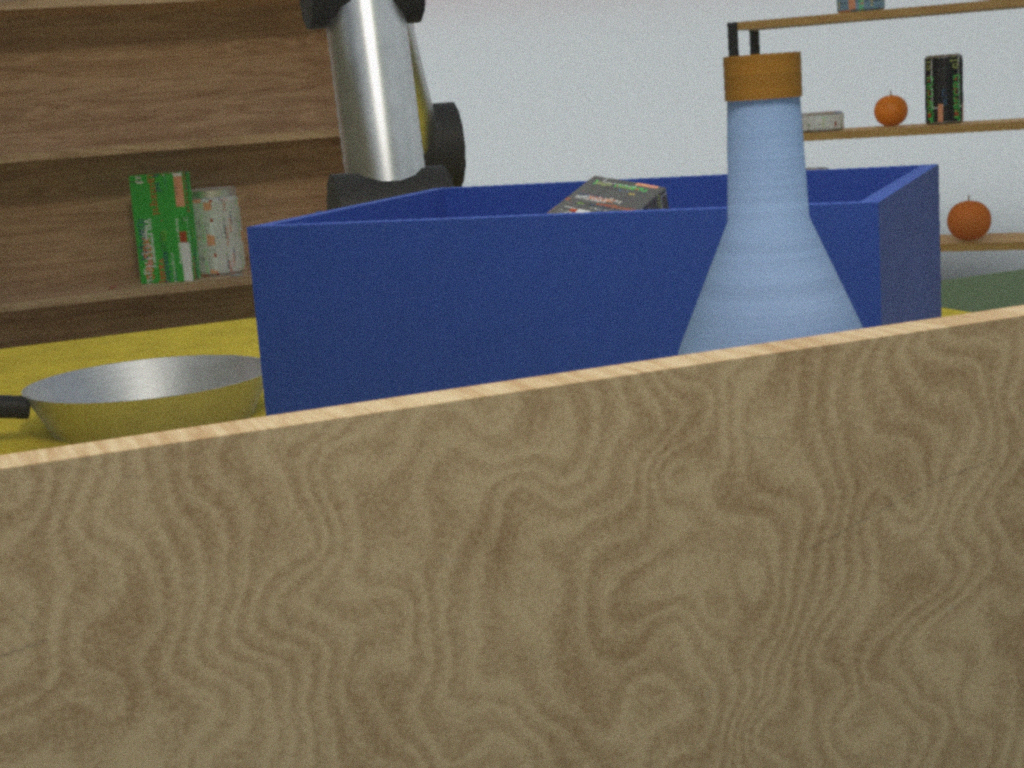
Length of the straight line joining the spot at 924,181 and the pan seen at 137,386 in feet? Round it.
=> 3 feet
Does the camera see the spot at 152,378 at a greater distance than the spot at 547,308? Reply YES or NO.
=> YES
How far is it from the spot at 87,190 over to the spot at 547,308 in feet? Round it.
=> 6 feet
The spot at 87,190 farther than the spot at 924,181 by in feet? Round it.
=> 5 feet
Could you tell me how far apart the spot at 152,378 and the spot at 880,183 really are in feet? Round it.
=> 3 feet
